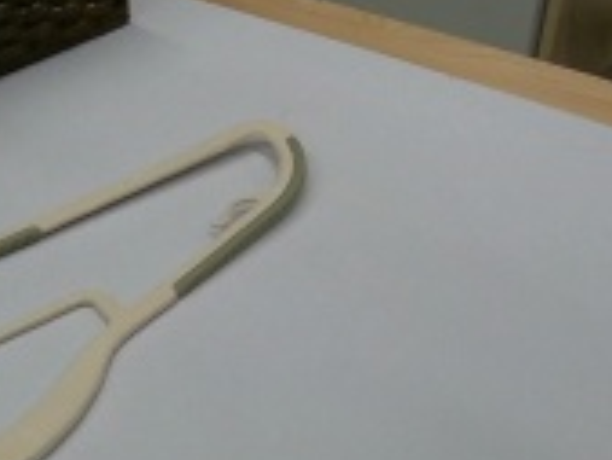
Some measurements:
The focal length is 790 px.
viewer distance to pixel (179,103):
45.1 centimetres
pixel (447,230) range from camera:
35.4 centimetres
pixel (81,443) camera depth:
25.5 centimetres
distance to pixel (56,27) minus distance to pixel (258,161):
9.9 centimetres
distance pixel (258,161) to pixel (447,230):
10.4 centimetres
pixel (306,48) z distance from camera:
51.1 centimetres
